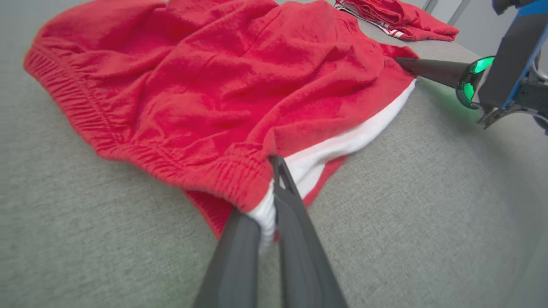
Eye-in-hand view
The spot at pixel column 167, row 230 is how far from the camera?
0.110m
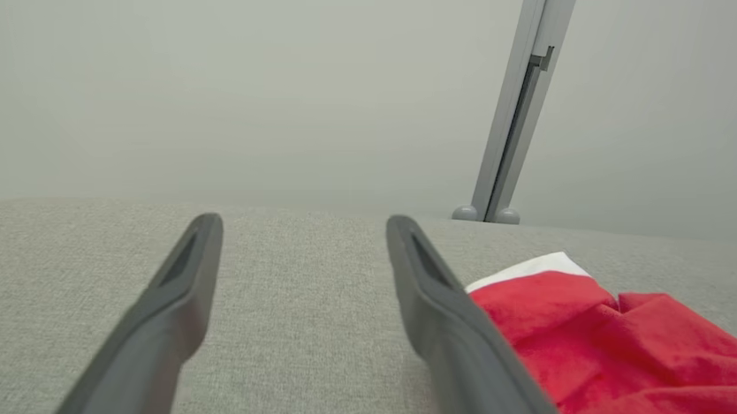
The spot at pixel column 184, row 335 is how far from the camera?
0.076m
